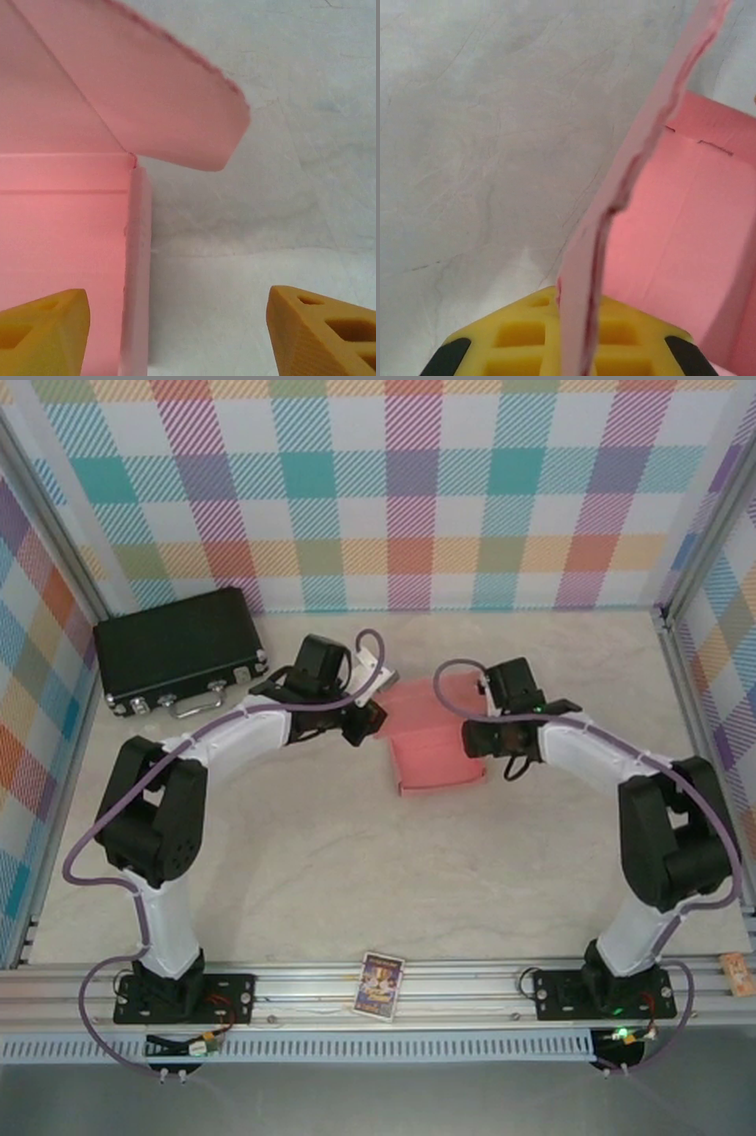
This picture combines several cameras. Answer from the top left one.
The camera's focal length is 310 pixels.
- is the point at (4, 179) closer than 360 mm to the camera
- Yes.
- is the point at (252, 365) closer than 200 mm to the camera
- Yes.
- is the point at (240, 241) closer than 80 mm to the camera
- No.
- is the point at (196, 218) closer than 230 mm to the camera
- Yes.
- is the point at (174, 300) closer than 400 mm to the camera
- Yes.
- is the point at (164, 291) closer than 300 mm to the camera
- Yes.
